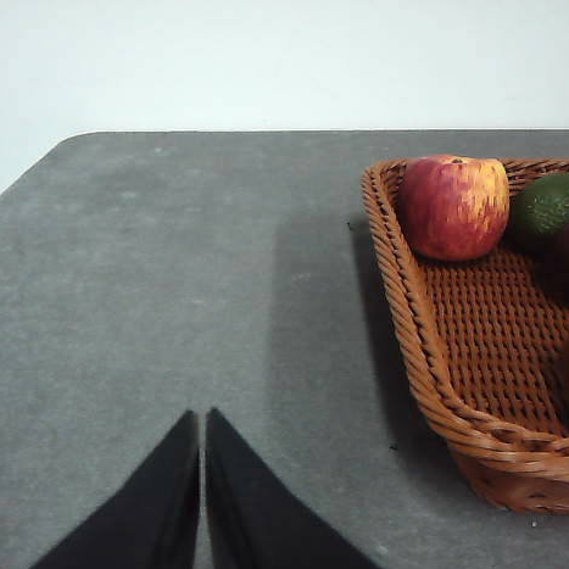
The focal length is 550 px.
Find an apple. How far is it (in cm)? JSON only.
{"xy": [452, 201], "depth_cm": 35.0}
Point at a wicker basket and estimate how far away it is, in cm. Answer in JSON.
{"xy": [481, 334], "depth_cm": 31.8}
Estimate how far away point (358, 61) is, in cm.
65.8
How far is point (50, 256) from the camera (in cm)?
44.0
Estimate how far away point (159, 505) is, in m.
0.083
